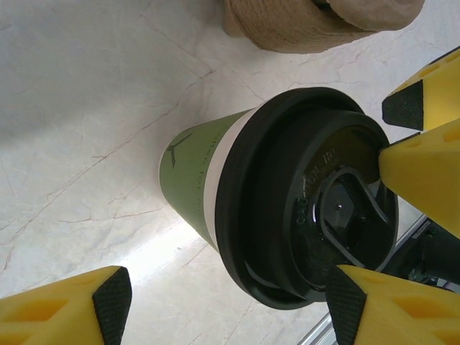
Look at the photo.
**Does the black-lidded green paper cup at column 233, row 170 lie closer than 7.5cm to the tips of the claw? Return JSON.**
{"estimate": true}

